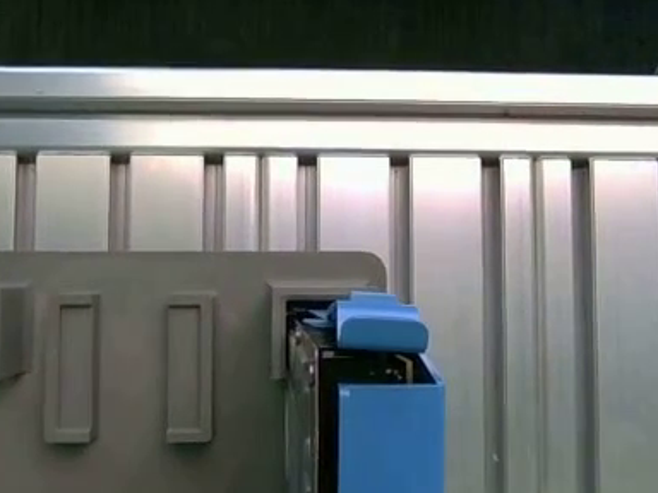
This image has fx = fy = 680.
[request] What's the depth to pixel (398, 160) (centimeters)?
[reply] Approx. 29.5 cm
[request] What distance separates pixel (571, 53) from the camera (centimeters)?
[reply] Approx. 116.4 cm
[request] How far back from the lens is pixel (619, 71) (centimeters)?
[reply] Approx. 116.9 cm
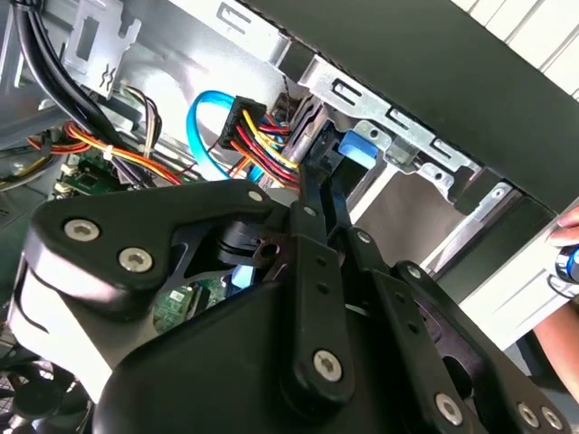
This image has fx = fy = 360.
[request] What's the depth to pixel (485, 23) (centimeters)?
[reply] Approx. 26.7 cm
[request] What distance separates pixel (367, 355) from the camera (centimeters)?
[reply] Approx. 8.1 cm
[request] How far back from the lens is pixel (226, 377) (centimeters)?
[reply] Approx. 6.2 cm
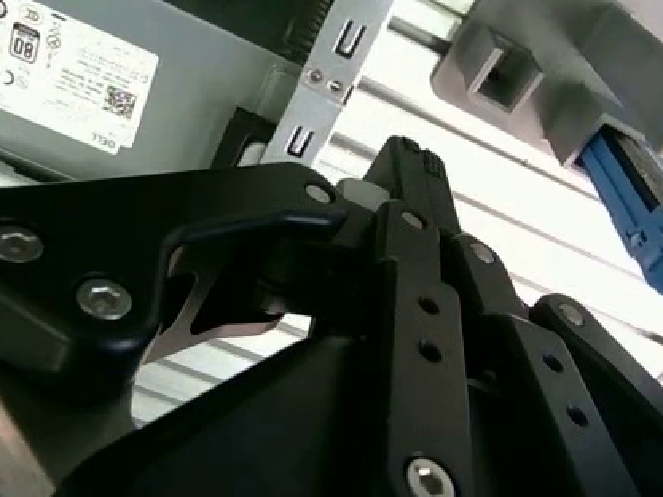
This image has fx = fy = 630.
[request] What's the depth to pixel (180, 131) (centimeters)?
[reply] Approx. 22.1 cm
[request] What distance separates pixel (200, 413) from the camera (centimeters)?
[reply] Approx. 7.2 cm
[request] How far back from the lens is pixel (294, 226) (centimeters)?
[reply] Approx. 10.7 cm
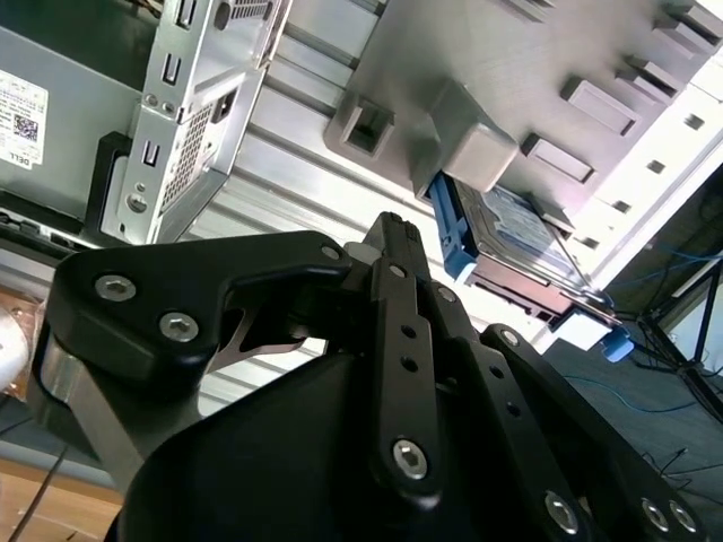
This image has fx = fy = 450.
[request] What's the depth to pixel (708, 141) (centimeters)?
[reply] Approx. 34.8 cm
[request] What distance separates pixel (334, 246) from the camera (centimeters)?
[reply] Approx. 11.9 cm
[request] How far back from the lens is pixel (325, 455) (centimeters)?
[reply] Approx. 6.8 cm
